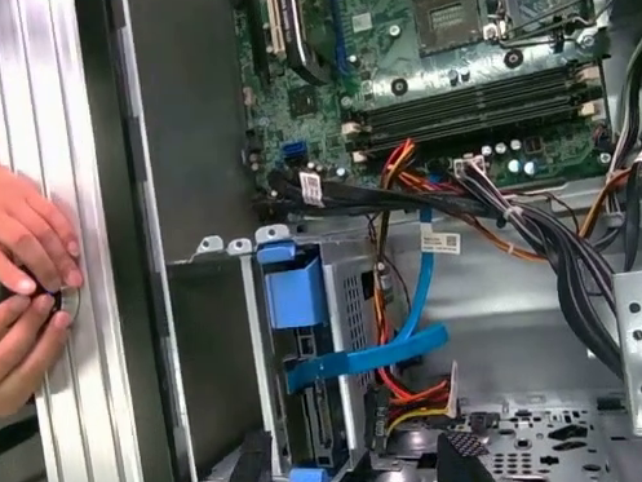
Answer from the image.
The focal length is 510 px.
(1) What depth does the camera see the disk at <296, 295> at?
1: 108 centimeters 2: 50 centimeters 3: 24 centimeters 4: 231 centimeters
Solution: 3
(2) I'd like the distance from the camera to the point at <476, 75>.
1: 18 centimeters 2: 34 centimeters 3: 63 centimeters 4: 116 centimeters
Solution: 2
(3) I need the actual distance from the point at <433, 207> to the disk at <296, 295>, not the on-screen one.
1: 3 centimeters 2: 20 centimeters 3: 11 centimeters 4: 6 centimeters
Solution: 3
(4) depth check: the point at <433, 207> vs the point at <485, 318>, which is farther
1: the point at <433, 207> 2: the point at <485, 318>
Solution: 2
